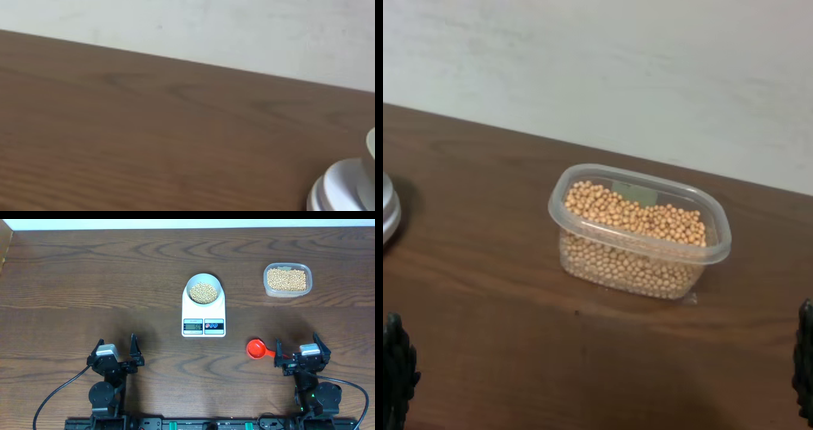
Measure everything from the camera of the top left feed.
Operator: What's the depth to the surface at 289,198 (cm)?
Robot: Roughly 40.5 centimeters from the viewpoint.
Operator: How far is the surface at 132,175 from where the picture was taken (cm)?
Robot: I'd estimate 37.5 centimeters.
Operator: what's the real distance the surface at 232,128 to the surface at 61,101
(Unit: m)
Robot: It's about 0.195 meters.
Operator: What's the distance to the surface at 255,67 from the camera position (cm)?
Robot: 64.9 centimeters.
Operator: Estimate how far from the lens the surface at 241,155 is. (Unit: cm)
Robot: That's 44.8 centimeters.
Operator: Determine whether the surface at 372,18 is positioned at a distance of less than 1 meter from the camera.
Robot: yes
